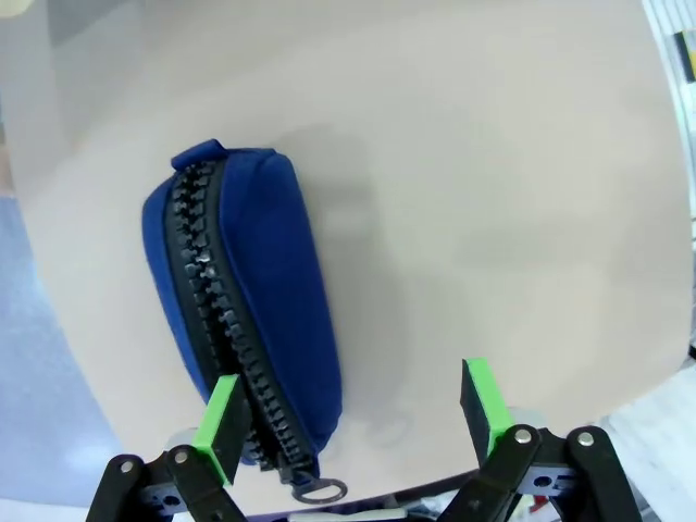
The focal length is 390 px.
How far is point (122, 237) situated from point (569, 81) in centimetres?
37.4

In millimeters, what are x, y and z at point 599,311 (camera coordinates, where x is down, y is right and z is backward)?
(39, 219, -295)

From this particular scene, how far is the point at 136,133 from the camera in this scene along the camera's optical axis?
260 mm

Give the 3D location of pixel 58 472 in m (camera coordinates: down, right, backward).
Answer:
(1.088, -1.536, -1.471)

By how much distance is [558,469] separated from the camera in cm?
8.3

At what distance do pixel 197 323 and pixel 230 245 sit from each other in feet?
0.151

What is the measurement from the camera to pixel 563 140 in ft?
0.860

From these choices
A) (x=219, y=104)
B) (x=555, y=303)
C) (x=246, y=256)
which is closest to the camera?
(x=246, y=256)

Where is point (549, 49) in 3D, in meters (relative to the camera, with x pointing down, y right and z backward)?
(-0.168, 0.156, -0.245)

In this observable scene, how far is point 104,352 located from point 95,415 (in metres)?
1.472

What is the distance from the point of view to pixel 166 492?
0.086 metres

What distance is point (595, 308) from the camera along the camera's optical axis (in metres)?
0.294

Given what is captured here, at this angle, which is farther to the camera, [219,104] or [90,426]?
[90,426]

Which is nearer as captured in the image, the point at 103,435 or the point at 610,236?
the point at 610,236

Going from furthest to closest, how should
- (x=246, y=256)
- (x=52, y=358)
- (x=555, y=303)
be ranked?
(x=52, y=358)
(x=555, y=303)
(x=246, y=256)

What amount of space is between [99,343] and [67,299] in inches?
1.94

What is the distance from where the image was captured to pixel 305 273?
250mm

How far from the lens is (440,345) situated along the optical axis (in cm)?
30.0

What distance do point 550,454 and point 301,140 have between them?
0.787 ft

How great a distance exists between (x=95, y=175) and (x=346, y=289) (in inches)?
8.78

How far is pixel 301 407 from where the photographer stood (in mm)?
230

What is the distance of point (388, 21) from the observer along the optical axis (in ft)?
0.798

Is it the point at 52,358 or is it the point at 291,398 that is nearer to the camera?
the point at 291,398
